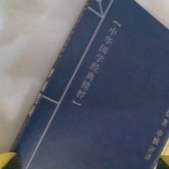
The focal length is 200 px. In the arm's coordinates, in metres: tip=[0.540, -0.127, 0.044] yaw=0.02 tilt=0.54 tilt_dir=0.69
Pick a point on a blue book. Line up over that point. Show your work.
Blue book: at (131, 104)
Going straight down, the gripper lands at: (75, 151)
Offset right in the picture ≈ 0.033 m
Offset up in the picture ≈ 0.023 m
Picture right, in the arm's axes = (cos(yaw), sin(yaw)) = (cos(0.02), sin(0.02)) = (1.000, 0.020)
Picture up, in the arm's axes = (-sin(yaw), cos(yaw)) = (-0.020, 1.000)
Move = offset right · picture right + offset up · picture up = 0.033 · (1.000, 0.020) + 0.023 · (-0.020, 1.000) = (0.033, 0.024) m
New position = tip + move = (0.540, -0.127) + (0.033, 0.024) = (0.573, -0.103) m
Length of the move = √(0.033² + 0.024²) = 0.041 m
Lined up before the move (within 0.02 m)? 0.041 ≥ 0.02, so no
